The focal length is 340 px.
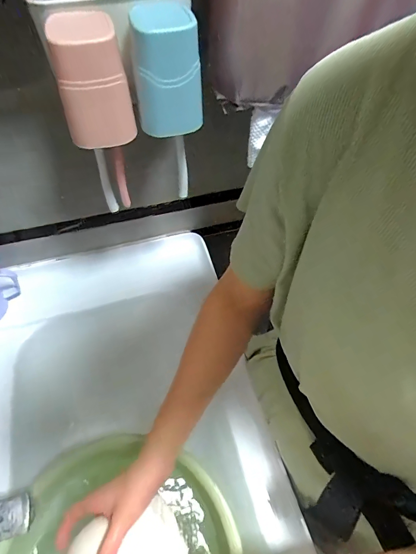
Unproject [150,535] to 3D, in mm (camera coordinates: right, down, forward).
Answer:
(-63, 282, 375)

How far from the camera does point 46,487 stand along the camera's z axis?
455 millimetres

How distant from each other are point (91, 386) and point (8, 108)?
1.608 ft

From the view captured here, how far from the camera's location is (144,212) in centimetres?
62.0

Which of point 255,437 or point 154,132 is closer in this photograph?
point 154,132

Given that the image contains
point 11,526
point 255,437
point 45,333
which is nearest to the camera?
point 11,526

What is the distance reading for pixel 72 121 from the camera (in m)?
0.322

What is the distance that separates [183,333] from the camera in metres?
0.718

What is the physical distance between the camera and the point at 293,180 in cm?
24.5

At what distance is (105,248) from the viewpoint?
2.208 ft

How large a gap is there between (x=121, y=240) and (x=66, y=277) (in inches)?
4.96

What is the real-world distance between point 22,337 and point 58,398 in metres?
0.131

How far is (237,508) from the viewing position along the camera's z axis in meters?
0.506

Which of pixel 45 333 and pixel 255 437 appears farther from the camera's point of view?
pixel 45 333

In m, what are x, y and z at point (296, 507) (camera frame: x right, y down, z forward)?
(0.119, 0.308, 0.460)

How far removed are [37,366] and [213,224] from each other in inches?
17.08

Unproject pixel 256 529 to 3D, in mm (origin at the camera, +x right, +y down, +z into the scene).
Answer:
(68, 353, 481)

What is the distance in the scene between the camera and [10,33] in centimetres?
25.9

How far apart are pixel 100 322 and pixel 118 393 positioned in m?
0.154

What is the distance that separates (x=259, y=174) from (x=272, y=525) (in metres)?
0.446

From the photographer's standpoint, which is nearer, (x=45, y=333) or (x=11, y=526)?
(x=11, y=526)

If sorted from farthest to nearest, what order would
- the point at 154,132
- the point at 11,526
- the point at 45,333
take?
the point at 45,333, the point at 11,526, the point at 154,132

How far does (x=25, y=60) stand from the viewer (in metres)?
0.310
